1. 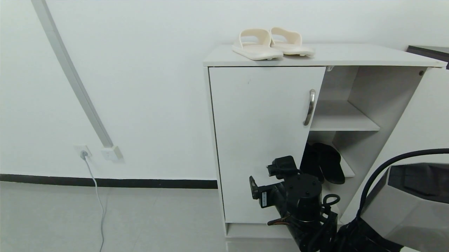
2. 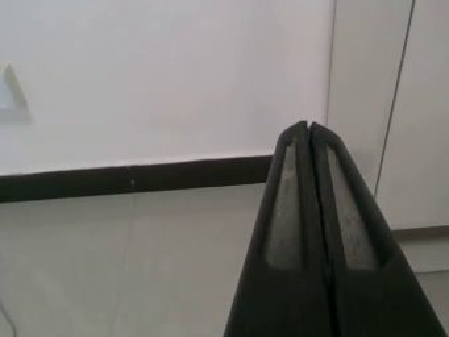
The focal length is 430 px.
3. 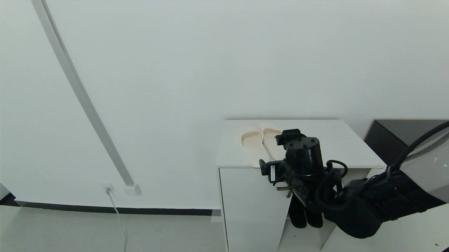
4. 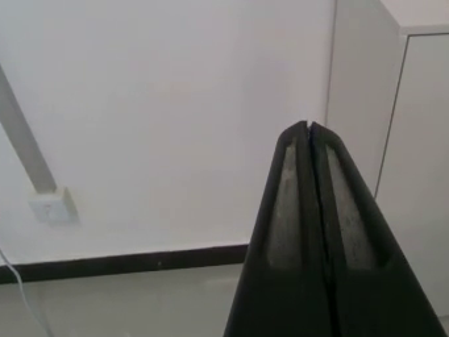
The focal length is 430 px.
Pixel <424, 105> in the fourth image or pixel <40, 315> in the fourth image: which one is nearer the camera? Pixel <424, 105> in the fourth image.
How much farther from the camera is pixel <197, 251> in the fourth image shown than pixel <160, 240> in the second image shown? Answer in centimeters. 20.3 centimetres.
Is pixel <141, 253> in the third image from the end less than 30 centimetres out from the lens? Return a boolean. False
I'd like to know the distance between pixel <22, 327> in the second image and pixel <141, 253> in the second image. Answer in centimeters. 19.8 centimetres.
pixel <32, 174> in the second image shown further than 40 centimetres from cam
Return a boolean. True
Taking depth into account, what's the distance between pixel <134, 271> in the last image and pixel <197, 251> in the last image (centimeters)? 15.4 centimetres.
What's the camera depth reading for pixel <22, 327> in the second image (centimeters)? 68.2 centimetres.
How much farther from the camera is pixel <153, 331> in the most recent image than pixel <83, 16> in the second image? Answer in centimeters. 30.4 centimetres.
